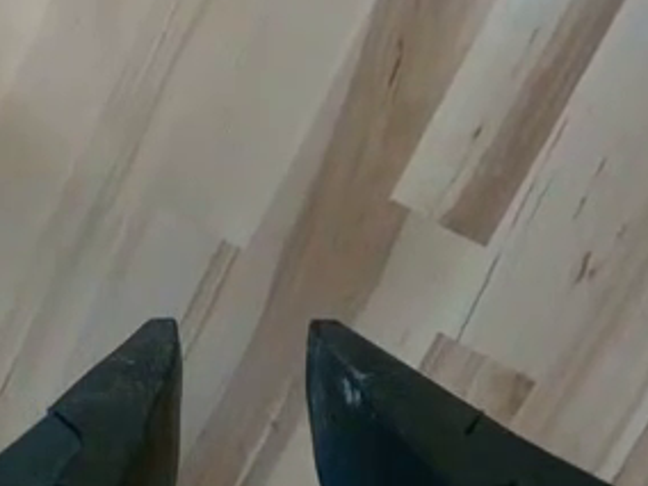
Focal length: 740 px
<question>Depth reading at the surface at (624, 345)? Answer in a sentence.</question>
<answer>Its depth is about 12.9 inches.</answer>
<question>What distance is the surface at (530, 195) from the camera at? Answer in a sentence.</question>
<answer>The camera is 12.8 inches from the surface at (530, 195).</answer>
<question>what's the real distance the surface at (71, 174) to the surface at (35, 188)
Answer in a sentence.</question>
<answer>It's about 0.8 inches.</answer>
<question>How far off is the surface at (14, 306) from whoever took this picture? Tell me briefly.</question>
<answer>Depth: 13.2 inches.</answer>
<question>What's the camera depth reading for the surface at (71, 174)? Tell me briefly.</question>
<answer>About 13.0 inches.</answer>
